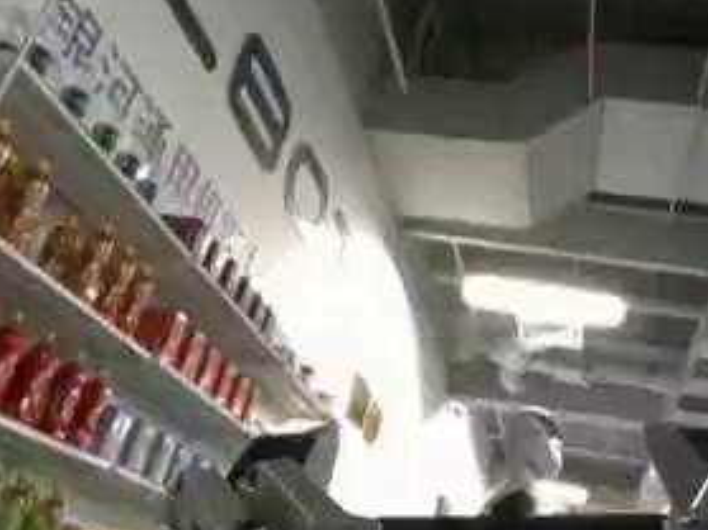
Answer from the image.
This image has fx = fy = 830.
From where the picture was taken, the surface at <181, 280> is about 242 centimetres away.
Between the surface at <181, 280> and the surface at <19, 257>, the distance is 73 centimetres.
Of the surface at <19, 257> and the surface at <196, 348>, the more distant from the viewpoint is the surface at <196, 348>.
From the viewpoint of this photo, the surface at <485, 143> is 393 centimetres away.
